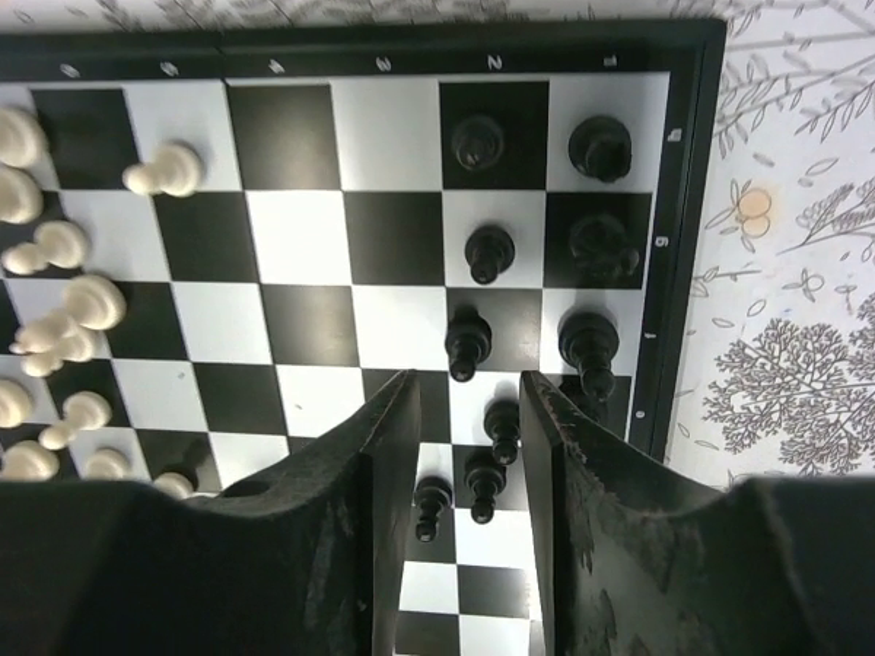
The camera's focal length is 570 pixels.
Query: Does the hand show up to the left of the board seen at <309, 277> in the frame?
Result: no
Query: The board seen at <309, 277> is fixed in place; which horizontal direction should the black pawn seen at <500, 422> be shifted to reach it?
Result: left
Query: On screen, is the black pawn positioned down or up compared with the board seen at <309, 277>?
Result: down
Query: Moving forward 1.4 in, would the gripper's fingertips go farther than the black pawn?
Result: yes
